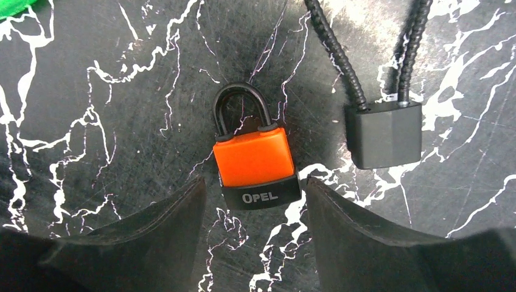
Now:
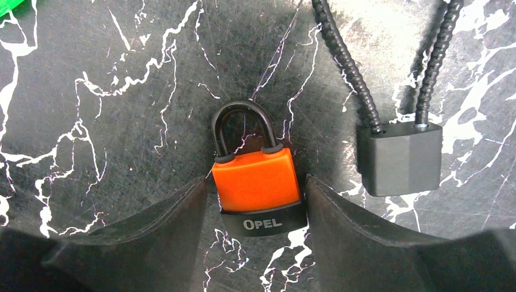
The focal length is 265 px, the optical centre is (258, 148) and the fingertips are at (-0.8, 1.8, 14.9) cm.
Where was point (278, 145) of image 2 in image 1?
[273, 124]
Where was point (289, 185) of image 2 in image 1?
[284, 160]
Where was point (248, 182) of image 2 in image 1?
[246, 158]
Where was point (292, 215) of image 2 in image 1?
[287, 188]
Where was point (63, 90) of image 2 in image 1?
[76, 78]
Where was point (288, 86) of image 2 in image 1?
[281, 69]
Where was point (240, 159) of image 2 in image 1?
[239, 138]
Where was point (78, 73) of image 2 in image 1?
[90, 62]
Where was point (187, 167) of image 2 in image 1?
[190, 148]
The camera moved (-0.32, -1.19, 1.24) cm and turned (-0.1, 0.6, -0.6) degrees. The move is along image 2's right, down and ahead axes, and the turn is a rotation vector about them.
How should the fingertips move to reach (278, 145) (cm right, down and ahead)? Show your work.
Same point in image 1: (273, 124)
Lens distortion: small
Corrected for the turn = (273, 124) rotated by (0.1, -0.6, 0.6) degrees = (270, 124)
Parallax in y = 124 - 145 = -21 px
Pixels from centre = 124 - 148 = -24 px
Depth = (focal length * move down - pixels from centre * move ahead) / parallax = (265 * (-1.19) - (-24) * 1.24) / (-21) = (-315.35 - (-29.76)) / (-21) = -285.59 / (-21) = 13.6 cm
Right of the camera = (x - centre x) * depth / focal length = (278 - 258) * 13.6 / 265 = 1.0 cm
Down from the camera = (y - centre y) * depth / focal length = (145 - 148) * 13.6 / 265 = -0.2 cm
From the fingertips = (right, down, depth) - fingertips = (1.0, -0.2, 13.6) - (-0.8, 1.8, 14.9) = (1.8, -2.0, -1.3) cm
Between the fingers? no
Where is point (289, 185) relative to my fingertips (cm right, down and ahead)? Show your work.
Same point in image 1: (284, 160)
Lens distortion: small
Corrected for the turn = (284, 160) rotated by (0.1, -0.6, 0.6) degrees = (281, 160)
Parallax in y = 160 - 185 = -25 px
Pixels from centre = 160 - 148 = 12 px
Depth = (focal length * move down - pixels from centre * move ahead) / parallax = (265 * (-1.19) - 12 * 1.24) / (-25) = (-315.35 - 14.88) / (-25) = -330.23 / (-25) = 13.2 cm
Right of the camera = (x - centre x) * depth / focal length = (289 - 258) * 13.2 / 265 = 1.5 cm
Down from the camera = (y - centre y) * depth / focal length = (185 - 148) * 13.2 / 265 = 1.8 cm
From the fingertips = (right, down, depth) - fingertips = (1.5, 1.8, 13.2) - (-0.8, 1.8, 14.9) = (2.3, 0.0, -1.7) cm
Between the fingers? maybe
